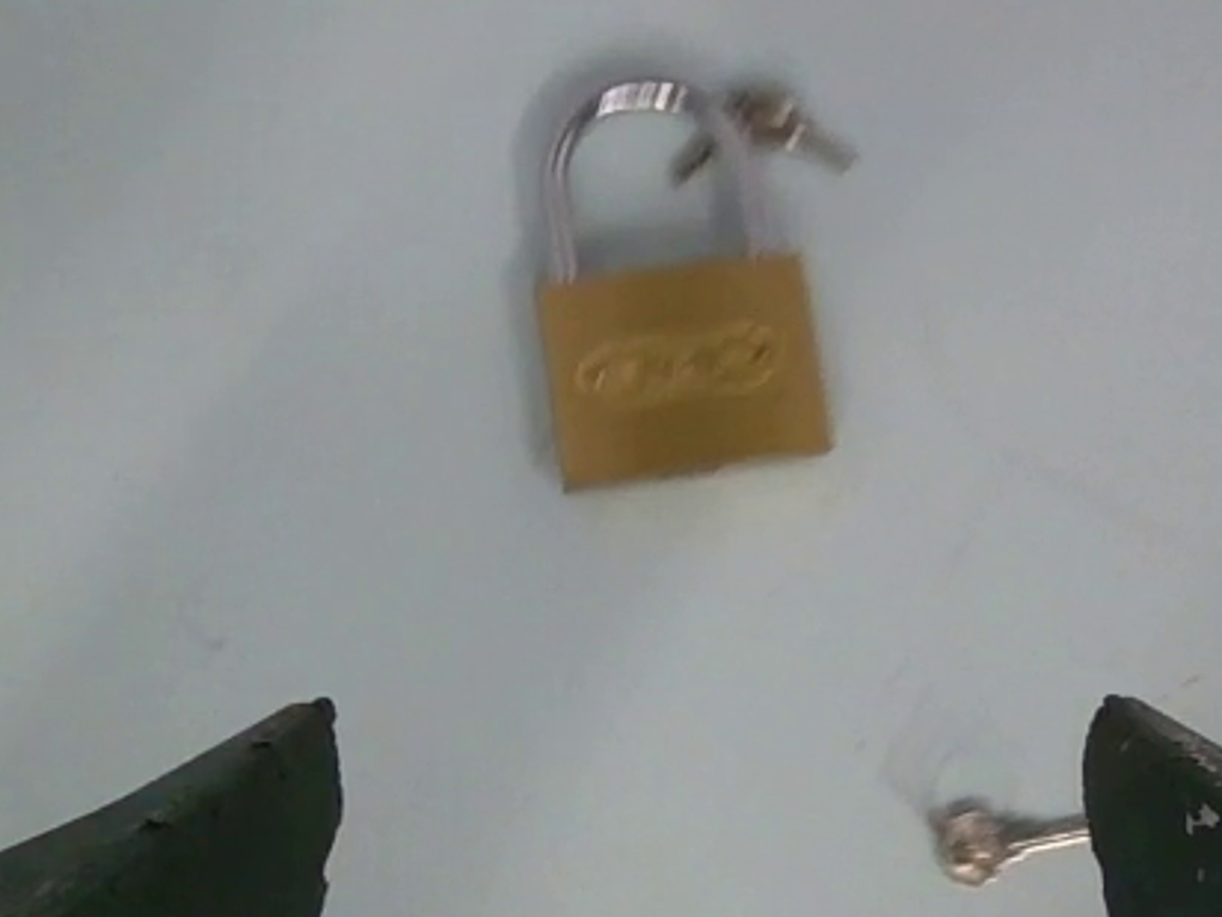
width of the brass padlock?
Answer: About 62 mm, judging by the image.
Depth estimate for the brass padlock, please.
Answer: That's 304 mm.
